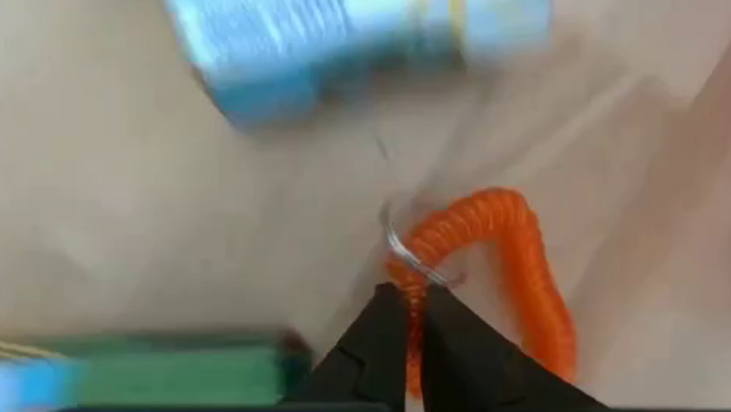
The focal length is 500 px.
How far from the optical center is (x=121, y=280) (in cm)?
12.0

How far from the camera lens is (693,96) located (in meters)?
0.128

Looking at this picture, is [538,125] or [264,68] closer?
[264,68]

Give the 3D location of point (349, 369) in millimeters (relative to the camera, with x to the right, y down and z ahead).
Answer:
(-2, 22, 67)

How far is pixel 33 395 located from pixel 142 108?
2.62 inches

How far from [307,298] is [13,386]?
0.198 feet

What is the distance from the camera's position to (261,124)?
123mm

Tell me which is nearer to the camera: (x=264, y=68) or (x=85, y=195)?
(x=264, y=68)

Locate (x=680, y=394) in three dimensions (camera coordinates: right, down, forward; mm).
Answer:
(79, 47, 124)

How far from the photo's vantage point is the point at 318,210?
12.2 cm

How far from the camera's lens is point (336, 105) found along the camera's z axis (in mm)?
124

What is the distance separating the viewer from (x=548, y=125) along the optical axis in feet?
0.412

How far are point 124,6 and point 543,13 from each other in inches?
3.85

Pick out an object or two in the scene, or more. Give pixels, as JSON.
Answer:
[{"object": "orange coiled band", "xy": [511, 269]}]

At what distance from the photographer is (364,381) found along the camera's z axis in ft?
0.209

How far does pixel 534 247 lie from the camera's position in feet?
0.383

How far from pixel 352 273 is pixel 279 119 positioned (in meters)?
0.041

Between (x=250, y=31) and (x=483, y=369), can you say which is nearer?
(x=483, y=369)
